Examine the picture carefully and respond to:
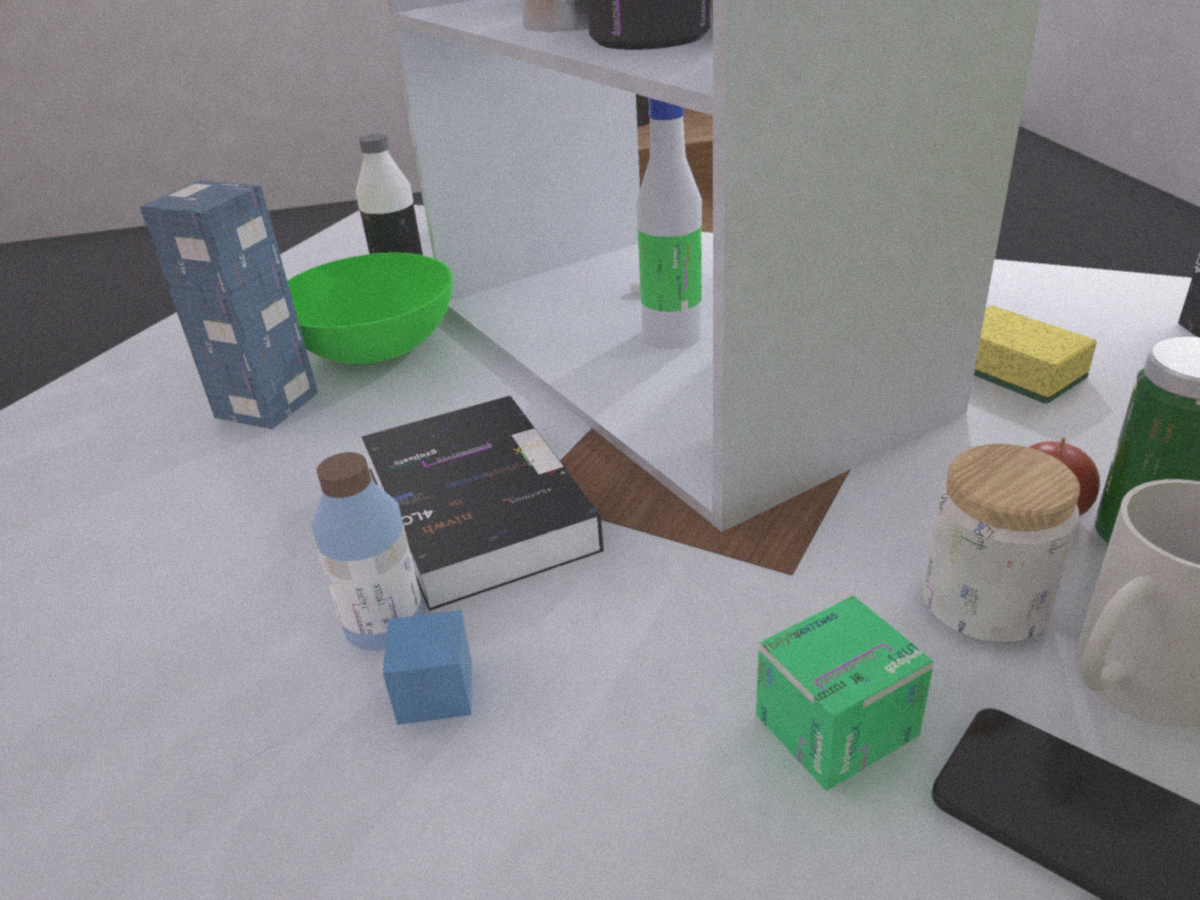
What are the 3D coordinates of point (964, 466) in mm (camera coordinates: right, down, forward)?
(220, 10, 554)

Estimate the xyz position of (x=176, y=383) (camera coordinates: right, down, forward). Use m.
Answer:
(-0.431, -0.068, 0.937)

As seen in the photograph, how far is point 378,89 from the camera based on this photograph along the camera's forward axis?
3892 mm

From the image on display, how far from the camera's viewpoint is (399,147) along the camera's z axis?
4035 mm

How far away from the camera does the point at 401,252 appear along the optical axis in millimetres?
1028

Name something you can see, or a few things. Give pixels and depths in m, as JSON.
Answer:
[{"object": "bottle", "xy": [669, 236], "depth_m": 0.836}]

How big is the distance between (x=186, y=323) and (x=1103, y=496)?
0.750m

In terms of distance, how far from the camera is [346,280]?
101.6cm

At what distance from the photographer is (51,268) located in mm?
3661

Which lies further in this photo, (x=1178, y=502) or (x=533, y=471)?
(x=533, y=471)

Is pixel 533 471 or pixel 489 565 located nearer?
pixel 489 565

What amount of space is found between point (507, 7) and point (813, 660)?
656mm

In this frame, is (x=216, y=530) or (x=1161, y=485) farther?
(x=216, y=530)

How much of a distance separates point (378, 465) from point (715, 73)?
390 millimetres

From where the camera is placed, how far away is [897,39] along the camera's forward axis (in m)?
0.558

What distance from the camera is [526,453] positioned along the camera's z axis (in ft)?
2.378

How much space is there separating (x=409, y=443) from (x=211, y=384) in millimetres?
231

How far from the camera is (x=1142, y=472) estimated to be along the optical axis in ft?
1.942
